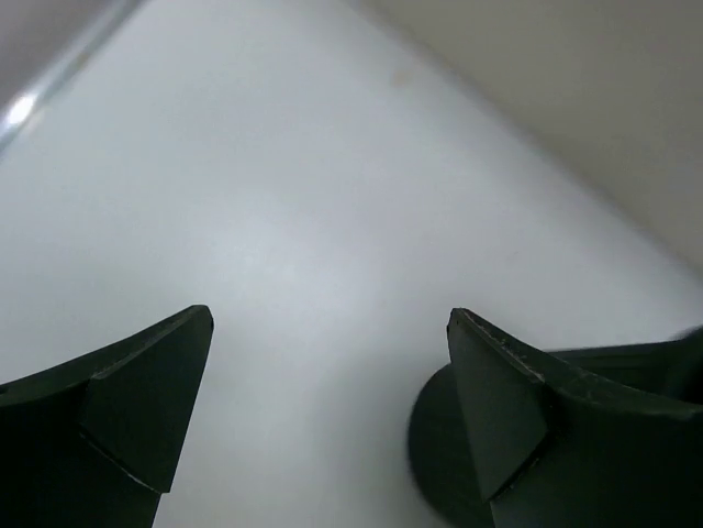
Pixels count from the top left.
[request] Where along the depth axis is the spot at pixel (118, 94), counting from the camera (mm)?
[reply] Estimated at 394 millimetres.
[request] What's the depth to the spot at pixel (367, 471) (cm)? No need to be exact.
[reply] Around 43 centimetres.
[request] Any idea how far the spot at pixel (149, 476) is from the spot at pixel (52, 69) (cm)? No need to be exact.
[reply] Roughly 42 centimetres in a straight line.
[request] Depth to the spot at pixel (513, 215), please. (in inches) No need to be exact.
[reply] 21 inches from the camera.
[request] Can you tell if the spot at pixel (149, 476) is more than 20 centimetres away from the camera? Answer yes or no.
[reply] No.
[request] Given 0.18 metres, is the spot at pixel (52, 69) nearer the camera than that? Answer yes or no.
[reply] No.
